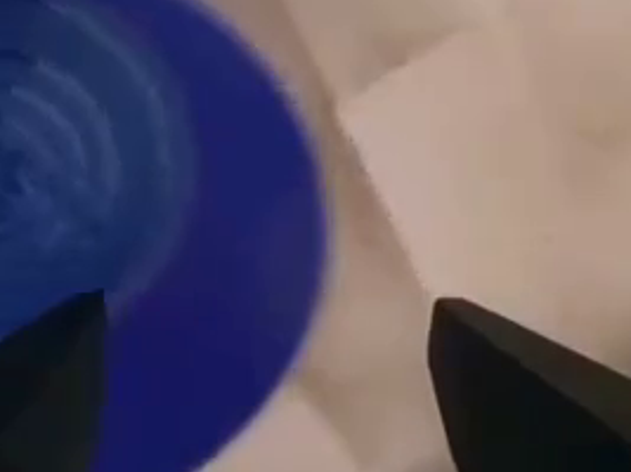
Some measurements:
In this photo, does point column 164, row 265 lie less than 10 in from the point the shot was taken from?
a) Yes b) No
a
Figure out whether point column 568, row 402 or point column 625, row 300 is nearer the camera.
a) point column 625, row 300 b) point column 568, row 402
b
What's the range from the camera to point column 376, row 291?
a) 8.6 in b) 15.1 in
a
Where along the depth axis is point column 334, row 277, counting from the camera?
a) 8.3 in b) 4.2 in c) 11.6 in d) 5.9 in
a
Looking at this photo, would you say point column 46, row 112 is nearer to the camera than point column 499, row 182?
a) No b) Yes
b
